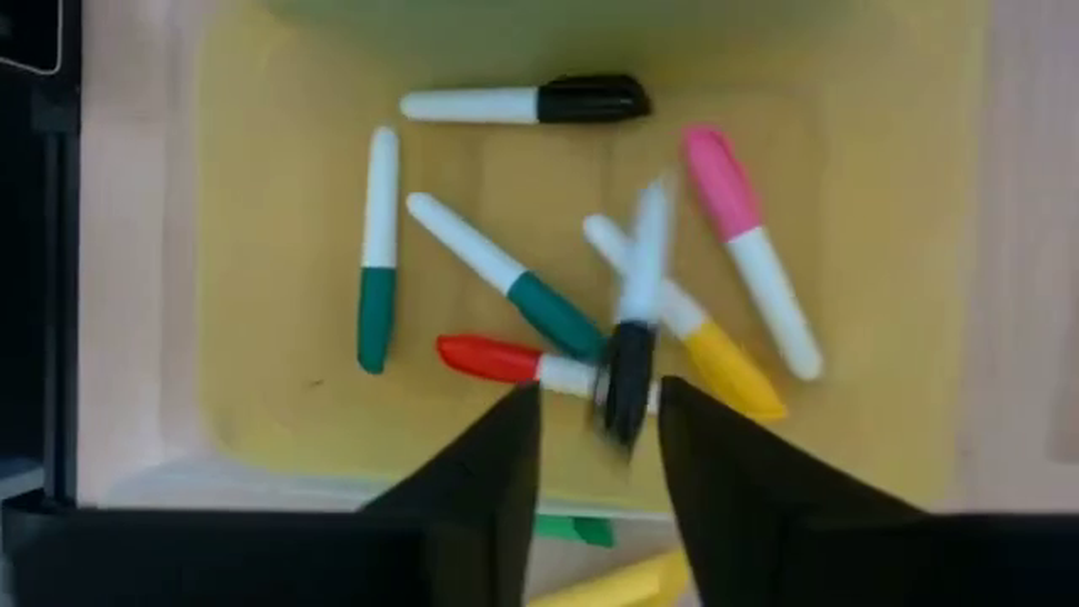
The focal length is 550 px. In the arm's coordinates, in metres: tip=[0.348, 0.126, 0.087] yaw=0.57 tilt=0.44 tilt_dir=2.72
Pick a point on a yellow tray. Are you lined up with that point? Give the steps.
Yellow tray: at (253, 152)
Where the gripper would land: (632, 360)
Offset right in the picture ≈ -0.147 m
Offset up in the picture ≈ 0.080 m
Picture right, in the arm's axes = (cos(yaw), sin(yaw)) = (cos(0.57), sin(0.57)) = (0.842, 0.540)
Picture up, in the arm's axes = (-sin(yaw), cos(yaw)) = (-0.540, 0.842)
Move = offset right × picture right + offset up × picture up = -0.147 × (0.842, 0.540) + 0.080 × (-0.540, 0.842) = (-0.167, -0.012) m
New position = tip + move = (0.348, 0.126) + (-0.167, -0.012) = (0.181, 0.114) m
Distance to move = √((-0.167)² + (-0.012)²) = 0.167 m
Lined up (within 0.02 m)? 0.167 ≥ 0.02, so no
